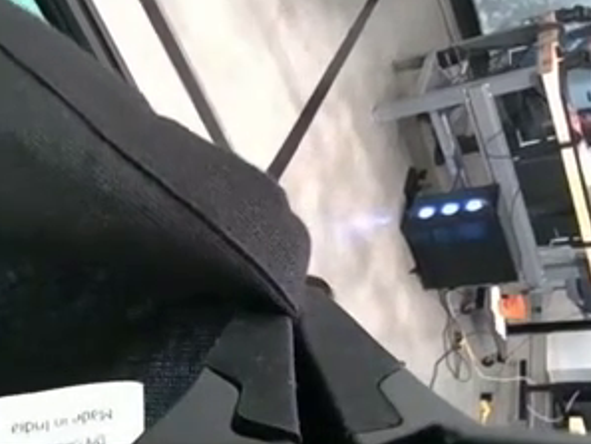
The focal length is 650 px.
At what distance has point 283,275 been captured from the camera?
107 millimetres

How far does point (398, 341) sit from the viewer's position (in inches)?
124.20

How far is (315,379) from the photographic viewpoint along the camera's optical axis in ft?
0.25

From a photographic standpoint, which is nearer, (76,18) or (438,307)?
(76,18)

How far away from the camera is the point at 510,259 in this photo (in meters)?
3.35

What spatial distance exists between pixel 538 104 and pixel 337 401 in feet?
11.72

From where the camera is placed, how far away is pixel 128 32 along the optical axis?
1820 millimetres

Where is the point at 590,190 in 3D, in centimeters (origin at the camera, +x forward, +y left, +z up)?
(335.1, -143.6, 16.0)

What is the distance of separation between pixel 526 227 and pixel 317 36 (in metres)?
1.52

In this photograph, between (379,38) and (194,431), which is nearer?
(194,431)

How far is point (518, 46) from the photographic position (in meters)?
3.57

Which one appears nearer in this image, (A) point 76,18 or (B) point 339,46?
(A) point 76,18

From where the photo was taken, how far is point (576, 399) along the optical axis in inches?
168.46

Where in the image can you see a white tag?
[62, 415]

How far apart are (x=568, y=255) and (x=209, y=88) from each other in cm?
243.6

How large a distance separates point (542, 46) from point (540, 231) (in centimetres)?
96.9

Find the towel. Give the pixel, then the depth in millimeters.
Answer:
[235, 275], 108 millimeters

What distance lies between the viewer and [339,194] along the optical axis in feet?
9.34

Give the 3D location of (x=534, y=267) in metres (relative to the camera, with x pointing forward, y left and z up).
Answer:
(3.597, -1.254, -0.241)
